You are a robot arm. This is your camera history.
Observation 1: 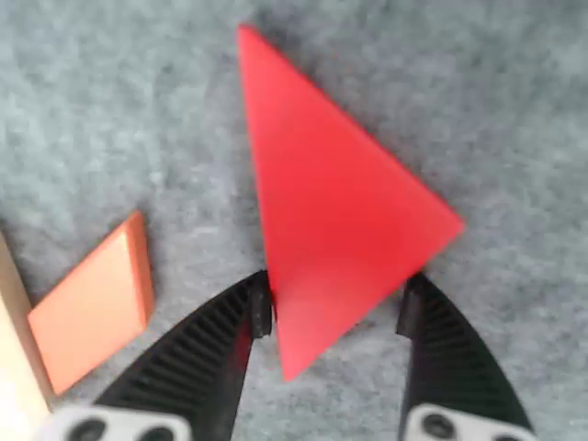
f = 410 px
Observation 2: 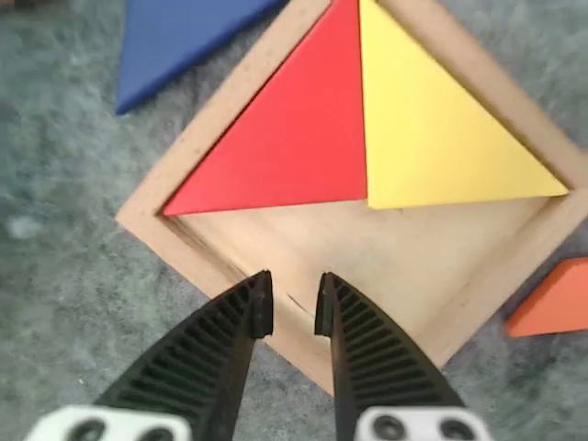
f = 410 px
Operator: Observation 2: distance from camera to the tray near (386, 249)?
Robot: Judging by eye, the tray near (386, 249) is 14.9 cm from the camera.
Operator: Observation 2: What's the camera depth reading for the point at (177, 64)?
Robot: Measured from the camera, the point at (177, 64) is 13.0 cm away.
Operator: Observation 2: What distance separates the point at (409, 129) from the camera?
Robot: The z-distance from the camera to the point at (409, 129) is 13.5 cm.
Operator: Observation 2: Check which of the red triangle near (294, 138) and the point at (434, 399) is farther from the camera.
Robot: Of the red triangle near (294, 138) and the point at (434, 399), the more distant from the viewpoint is the red triangle near (294, 138).
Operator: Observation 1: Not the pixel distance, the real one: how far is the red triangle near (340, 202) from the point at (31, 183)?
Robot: The real-world distance between the red triangle near (340, 202) and the point at (31, 183) is approximately 7.5 cm.
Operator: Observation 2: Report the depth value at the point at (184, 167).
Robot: The point at (184, 167) is at a depth of 13.5 cm.
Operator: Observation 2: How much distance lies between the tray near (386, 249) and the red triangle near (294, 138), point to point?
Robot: A straight line from the tray near (386, 249) to the red triangle near (294, 138) would be 5.2 cm long.
